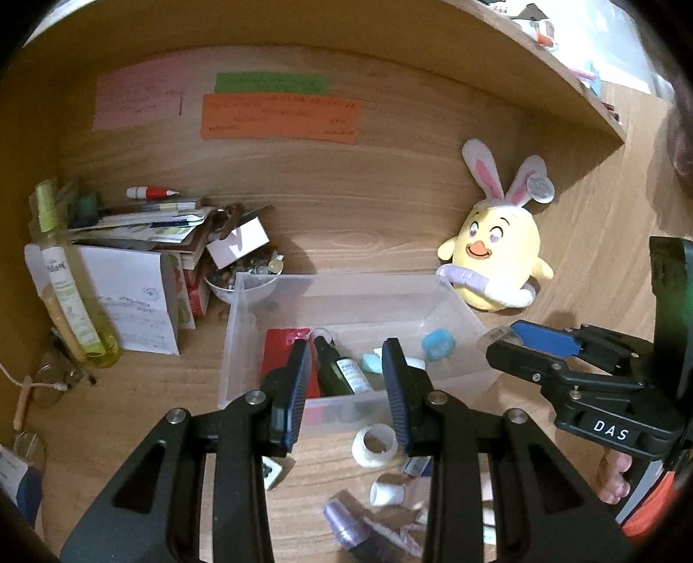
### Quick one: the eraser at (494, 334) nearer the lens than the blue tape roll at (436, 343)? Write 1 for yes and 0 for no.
1

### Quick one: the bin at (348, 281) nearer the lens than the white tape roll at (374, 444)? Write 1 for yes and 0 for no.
0

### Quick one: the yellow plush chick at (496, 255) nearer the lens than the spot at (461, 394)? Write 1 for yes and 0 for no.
0

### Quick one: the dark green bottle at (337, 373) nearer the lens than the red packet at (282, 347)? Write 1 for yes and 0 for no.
1

